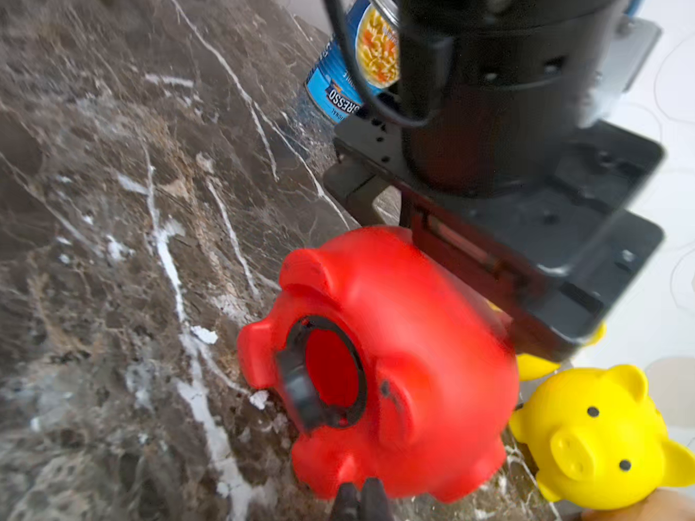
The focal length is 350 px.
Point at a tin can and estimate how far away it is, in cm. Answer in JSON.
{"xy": [373, 22], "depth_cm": 33.8}
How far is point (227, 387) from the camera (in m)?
0.165
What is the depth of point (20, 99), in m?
0.168
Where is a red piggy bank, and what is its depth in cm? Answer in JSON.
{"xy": [379, 348], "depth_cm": 12.1}
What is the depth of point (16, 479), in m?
0.107
